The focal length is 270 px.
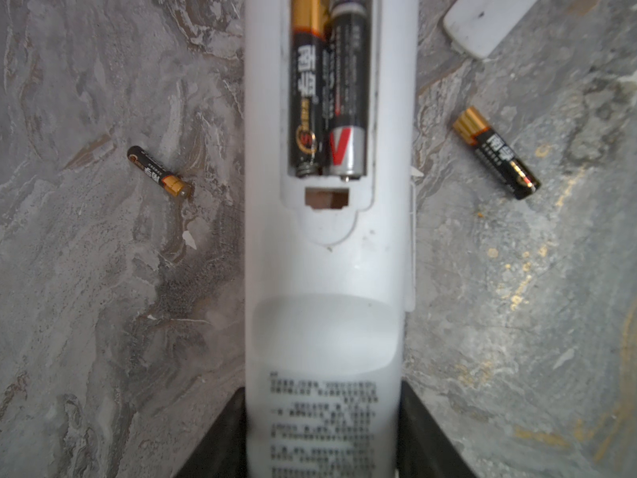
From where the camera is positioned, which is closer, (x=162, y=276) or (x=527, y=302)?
(x=527, y=302)

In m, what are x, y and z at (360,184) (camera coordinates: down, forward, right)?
(-0.014, 0.074, 0.012)

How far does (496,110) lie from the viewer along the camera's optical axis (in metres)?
0.12

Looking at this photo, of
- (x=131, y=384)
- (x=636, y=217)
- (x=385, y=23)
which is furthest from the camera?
(x=131, y=384)

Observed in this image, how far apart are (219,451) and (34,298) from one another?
0.835ft

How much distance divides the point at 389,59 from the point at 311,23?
0.074ft

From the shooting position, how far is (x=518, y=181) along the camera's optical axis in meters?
0.11

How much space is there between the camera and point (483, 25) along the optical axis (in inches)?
4.49

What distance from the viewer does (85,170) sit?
18.8 centimetres

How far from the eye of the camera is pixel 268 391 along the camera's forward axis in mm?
76

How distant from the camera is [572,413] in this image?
0.12m

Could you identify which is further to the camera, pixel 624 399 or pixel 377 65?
pixel 624 399

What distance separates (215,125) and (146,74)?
57 millimetres

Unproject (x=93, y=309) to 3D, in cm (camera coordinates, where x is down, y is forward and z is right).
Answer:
(4.9, 19.9, -16.8)

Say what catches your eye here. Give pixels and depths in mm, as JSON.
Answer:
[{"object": "remote", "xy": [329, 269], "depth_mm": 74}, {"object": "bench", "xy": [70, 290], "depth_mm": 204}]

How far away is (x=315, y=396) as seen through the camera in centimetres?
7.5

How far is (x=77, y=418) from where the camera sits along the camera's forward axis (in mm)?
217

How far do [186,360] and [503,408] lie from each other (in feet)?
0.62
